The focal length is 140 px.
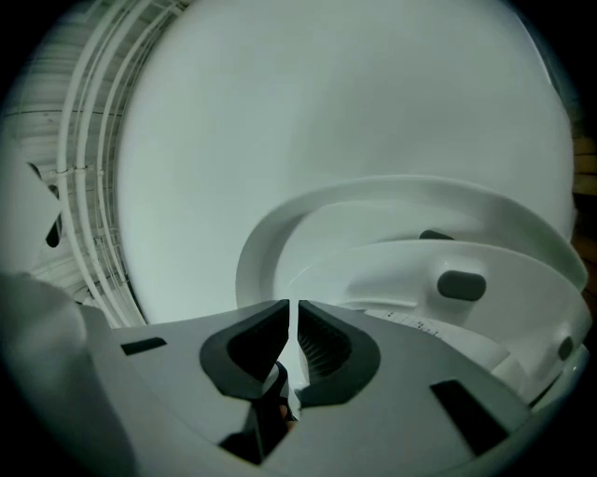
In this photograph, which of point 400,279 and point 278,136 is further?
point 278,136

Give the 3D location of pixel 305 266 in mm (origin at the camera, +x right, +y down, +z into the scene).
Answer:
(11, 39, 167)

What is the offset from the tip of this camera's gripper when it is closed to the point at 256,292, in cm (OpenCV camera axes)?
(-5.3, 3.3, 9.2)

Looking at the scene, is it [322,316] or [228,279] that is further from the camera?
[228,279]

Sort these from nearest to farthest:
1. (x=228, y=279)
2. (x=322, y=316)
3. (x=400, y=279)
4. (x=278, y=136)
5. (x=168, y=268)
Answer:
(x=322, y=316) → (x=400, y=279) → (x=278, y=136) → (x=228, y=279) → (x=168, y=268)

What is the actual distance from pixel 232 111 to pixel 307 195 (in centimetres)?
20.2

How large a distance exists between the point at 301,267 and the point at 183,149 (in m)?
0.349

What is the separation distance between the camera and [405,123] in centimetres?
9.9

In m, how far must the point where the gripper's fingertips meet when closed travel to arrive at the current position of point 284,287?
0.083

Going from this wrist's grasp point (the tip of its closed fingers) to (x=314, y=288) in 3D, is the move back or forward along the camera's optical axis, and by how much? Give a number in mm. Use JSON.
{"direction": "forward", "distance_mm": 58}

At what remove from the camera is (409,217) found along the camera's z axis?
0.105 m

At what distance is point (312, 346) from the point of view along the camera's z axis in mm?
84

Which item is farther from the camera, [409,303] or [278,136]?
[278,136]

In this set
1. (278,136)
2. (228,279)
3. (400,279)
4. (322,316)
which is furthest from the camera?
(228,279)

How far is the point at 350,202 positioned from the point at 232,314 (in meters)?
0.130

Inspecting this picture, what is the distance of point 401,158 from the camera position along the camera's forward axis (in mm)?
108

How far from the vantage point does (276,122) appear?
0.507ft

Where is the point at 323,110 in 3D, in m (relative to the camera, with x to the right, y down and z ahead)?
(0.031, -0.146, 0.132)

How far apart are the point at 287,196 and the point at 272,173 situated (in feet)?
0.123

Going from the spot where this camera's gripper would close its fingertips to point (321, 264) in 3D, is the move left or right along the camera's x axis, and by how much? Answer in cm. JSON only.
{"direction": "right", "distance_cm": 3.5}

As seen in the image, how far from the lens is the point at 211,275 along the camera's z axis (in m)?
0.232

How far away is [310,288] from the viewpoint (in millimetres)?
168

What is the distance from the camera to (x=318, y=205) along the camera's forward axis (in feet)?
0.458

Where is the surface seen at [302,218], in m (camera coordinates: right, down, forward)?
(0.007, -0.018, 0.153)

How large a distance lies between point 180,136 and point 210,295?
0.368m

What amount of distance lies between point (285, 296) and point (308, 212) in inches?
4.71

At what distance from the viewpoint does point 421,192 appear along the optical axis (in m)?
0.096
